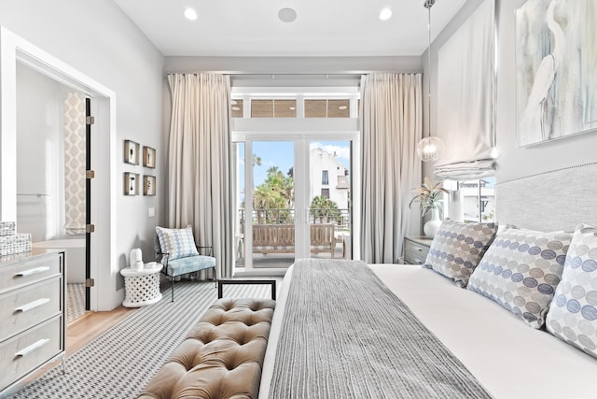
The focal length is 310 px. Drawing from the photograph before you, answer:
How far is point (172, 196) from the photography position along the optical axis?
4145mm

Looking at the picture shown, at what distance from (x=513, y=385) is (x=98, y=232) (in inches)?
133

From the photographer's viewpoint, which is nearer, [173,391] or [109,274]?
[173,391]

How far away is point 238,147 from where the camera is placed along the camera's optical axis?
4.45 meters

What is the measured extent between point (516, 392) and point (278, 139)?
12.9 feet

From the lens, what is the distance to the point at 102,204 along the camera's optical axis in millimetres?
3055

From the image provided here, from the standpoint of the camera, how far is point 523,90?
2213 millimetres

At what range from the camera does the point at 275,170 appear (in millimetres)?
4438

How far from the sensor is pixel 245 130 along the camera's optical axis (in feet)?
14.3

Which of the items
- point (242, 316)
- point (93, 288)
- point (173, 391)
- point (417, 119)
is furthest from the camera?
point (417, 119)

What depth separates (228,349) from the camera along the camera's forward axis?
1386mm

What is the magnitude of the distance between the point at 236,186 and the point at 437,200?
8.62ft

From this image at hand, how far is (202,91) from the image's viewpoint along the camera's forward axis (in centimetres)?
416

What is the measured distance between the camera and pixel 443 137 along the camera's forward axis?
358cm

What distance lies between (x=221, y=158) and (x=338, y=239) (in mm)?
1989

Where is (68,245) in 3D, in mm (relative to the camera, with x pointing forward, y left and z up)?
(3555, 2636, -524)

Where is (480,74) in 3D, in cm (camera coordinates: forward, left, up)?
(280, -165, 113)

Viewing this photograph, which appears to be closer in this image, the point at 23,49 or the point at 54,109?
the point at 23,49

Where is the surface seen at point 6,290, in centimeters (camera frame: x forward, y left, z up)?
(158, 149, -46)

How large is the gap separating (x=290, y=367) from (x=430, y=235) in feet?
9.64

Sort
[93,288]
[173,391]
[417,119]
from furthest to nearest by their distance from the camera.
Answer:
[417,119] → [93,288] → [173,391]

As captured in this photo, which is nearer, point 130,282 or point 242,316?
point 242,316

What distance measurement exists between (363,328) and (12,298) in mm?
1791
